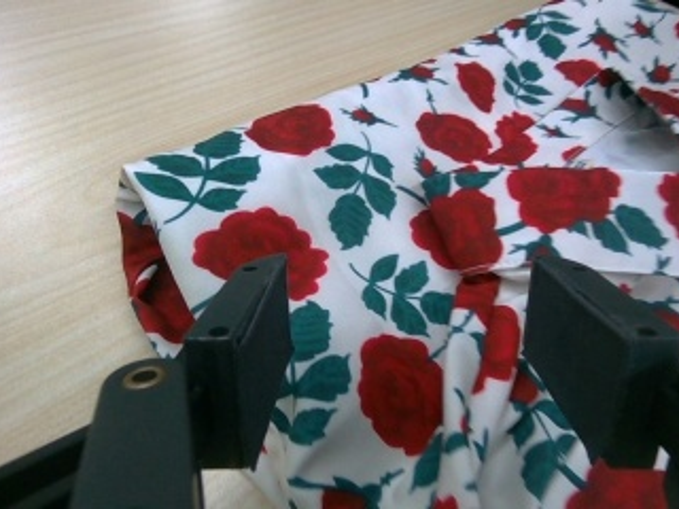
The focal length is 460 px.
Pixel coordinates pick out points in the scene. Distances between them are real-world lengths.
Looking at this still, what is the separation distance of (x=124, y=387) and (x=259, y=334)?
0.070ft

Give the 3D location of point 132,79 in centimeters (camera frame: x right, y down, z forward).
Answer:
(-9.7, -8.3, 22.4)

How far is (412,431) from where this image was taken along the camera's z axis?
12.1 cm

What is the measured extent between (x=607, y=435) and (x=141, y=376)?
7.2cm

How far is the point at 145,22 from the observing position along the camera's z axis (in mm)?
258

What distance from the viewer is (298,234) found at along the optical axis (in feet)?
0.479

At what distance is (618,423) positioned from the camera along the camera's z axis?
6.7 centimetres

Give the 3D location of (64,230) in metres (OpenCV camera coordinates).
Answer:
(-0.095, -0.008, 0.165)

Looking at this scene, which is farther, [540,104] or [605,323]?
[540,104]

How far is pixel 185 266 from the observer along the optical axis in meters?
0.128

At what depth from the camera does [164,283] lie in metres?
0.149

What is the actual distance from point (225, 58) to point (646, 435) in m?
0.242

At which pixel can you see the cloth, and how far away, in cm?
(474, 213), 15.8 cm

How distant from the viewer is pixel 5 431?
0.406ft

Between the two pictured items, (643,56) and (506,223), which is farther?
(643,56)

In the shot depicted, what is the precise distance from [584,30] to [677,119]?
11.0 cm

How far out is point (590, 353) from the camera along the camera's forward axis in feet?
0.242

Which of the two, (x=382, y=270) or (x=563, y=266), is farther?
(x=382, y=270)
